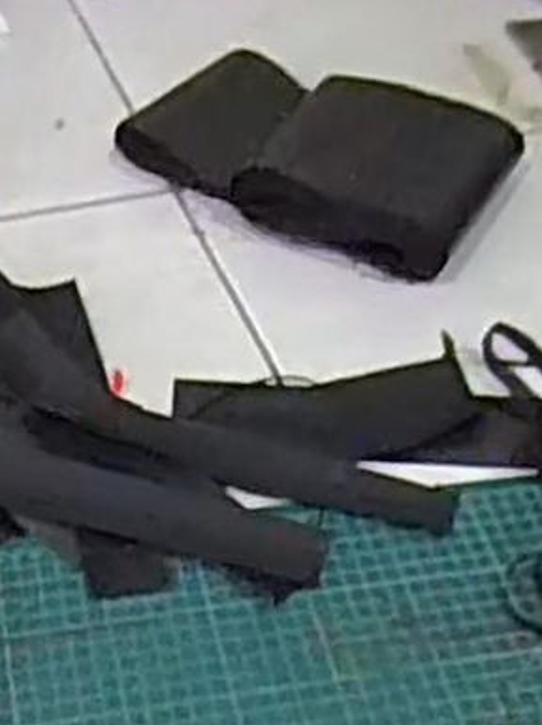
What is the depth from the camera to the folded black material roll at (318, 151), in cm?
89.6
